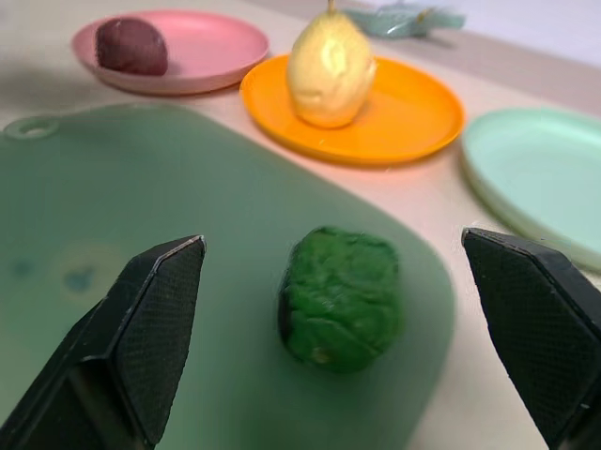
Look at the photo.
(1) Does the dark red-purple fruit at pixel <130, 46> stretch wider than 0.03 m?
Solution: Yes
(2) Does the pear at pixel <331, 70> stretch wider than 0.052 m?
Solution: Yes
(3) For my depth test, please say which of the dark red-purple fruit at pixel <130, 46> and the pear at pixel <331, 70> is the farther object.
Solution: The dark red-purple fruit
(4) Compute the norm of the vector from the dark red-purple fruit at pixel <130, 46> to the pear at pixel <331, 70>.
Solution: Roughly 17.9 cm
